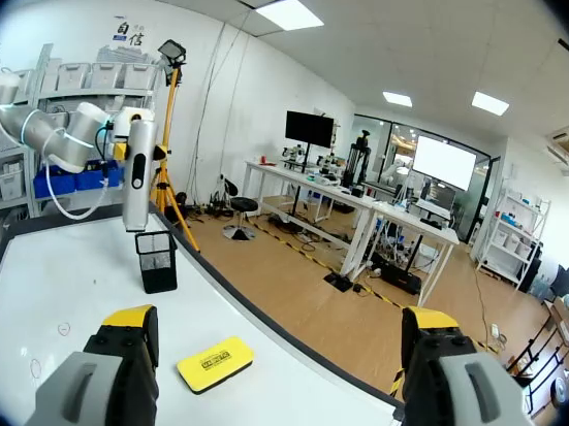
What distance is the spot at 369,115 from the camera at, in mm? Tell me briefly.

The spot at 369,115 has a depth from the camera of 5259 millimeters.

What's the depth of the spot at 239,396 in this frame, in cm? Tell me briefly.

From the lens, the spot at 239,396 is about 21.0 centimeters away.

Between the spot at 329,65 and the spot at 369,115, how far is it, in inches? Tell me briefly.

As the crow flies, the spot at 369,115 to the spot at 329,65 is 102.3 inches.

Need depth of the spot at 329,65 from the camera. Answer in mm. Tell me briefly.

From the lens, the spot at 329,65 is about 3159 millimeters away.

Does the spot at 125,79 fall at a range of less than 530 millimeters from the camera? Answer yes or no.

no

